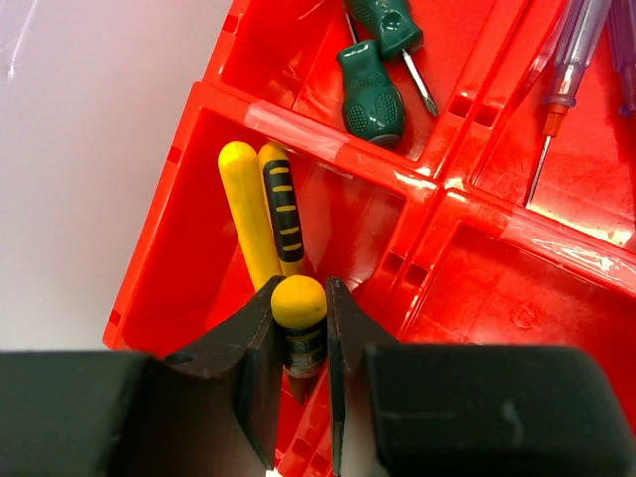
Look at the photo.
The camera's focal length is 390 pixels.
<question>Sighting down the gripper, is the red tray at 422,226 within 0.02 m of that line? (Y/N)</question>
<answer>N.</answer>
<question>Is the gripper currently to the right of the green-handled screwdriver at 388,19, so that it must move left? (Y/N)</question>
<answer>N.</answer>
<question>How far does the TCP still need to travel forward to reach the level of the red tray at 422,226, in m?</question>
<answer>0.013 m.</answer>
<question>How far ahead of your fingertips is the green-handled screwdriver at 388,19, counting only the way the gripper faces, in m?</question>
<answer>0.136 m.</answer>
